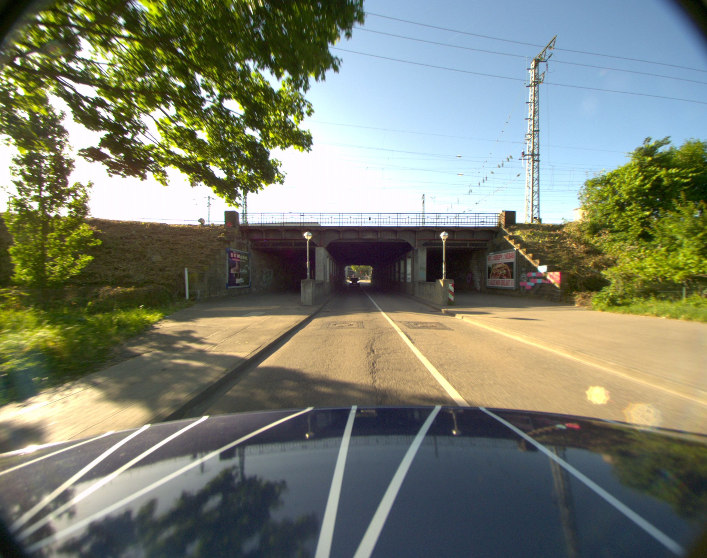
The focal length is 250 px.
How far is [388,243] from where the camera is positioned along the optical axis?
20801 millimetres

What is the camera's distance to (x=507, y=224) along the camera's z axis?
19.6m

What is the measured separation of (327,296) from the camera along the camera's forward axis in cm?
2109

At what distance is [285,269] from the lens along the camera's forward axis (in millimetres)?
30983

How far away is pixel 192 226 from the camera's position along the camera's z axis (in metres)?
19.2

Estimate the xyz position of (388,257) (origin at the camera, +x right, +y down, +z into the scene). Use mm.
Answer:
(4573, -3277, 33943)

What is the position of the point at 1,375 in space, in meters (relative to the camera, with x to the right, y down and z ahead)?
(-5.19, 1.37, 3.64)

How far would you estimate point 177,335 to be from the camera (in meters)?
6.84

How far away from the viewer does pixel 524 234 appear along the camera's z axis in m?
18.2

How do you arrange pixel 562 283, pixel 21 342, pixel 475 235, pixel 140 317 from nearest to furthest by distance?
pixel 21 342 → pixel 140 317 → pixel 562 283 → pixel 475 235

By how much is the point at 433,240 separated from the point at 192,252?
17.6m

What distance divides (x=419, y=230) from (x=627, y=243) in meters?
12.2

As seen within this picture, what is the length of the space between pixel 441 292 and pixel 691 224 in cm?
919

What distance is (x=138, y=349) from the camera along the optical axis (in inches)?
219

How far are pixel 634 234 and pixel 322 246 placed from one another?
65.8 feet

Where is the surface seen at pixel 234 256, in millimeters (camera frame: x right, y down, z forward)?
(-8651, -1810, 17851)

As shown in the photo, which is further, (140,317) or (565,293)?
(565,293)

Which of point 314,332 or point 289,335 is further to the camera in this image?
point 314,332

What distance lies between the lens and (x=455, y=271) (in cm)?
2772

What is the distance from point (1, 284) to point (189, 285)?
22.5ft

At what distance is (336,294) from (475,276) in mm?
13191

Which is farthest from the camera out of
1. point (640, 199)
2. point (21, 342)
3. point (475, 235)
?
point (475, 235)
